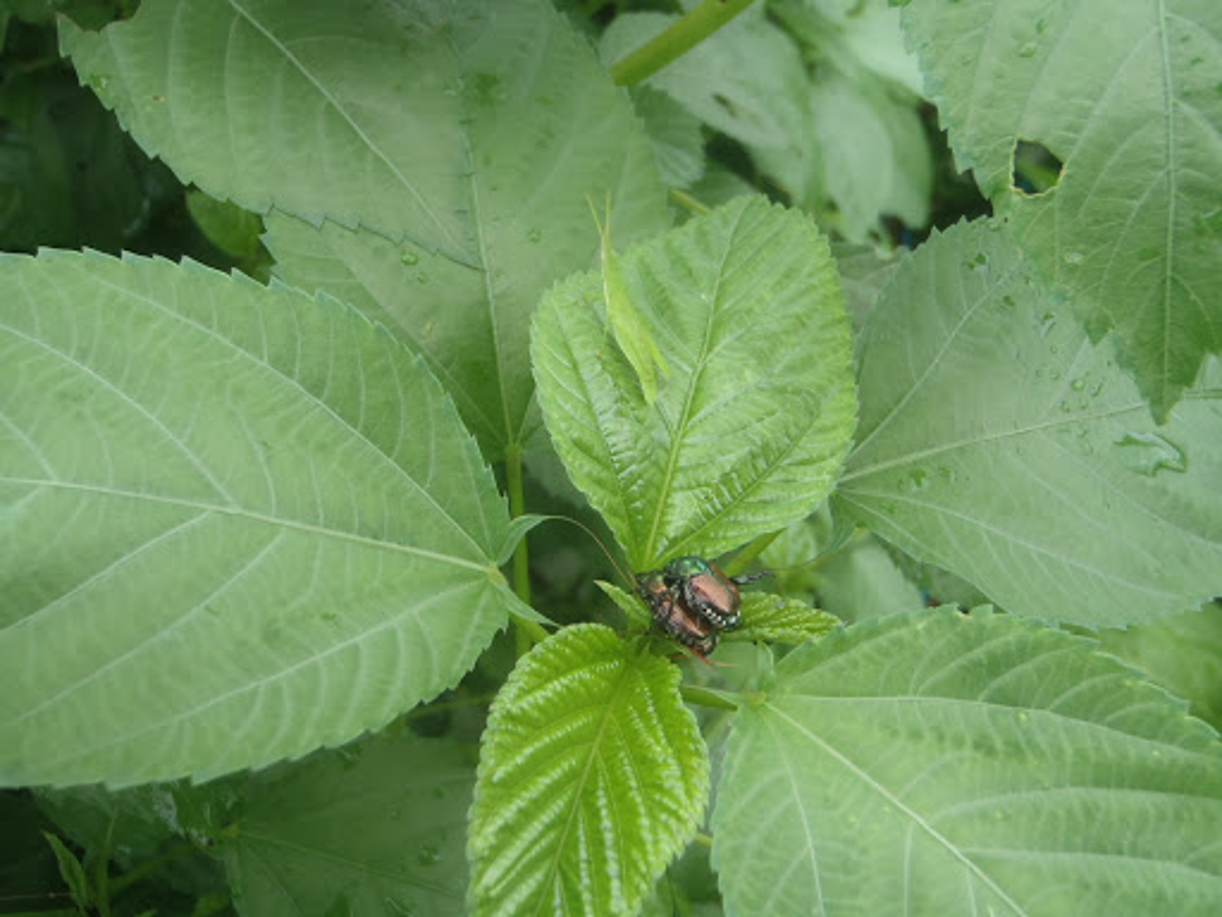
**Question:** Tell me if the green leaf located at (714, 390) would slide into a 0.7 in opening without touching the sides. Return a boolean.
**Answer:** False

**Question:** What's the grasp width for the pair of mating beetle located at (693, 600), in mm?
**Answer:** About 11 mm

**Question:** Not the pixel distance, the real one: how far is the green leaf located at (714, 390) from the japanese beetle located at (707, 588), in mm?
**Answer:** About 26 mm

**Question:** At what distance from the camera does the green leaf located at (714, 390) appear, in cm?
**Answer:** About 20.5 cm

